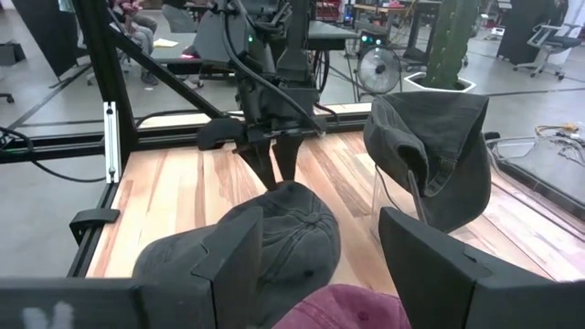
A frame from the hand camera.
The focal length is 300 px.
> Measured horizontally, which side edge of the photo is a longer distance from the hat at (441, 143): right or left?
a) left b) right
a)
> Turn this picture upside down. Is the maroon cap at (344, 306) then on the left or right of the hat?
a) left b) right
b)
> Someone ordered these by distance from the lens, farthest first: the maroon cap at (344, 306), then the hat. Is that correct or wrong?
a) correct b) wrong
b)
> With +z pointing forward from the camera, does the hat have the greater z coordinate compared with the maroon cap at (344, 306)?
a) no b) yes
b)
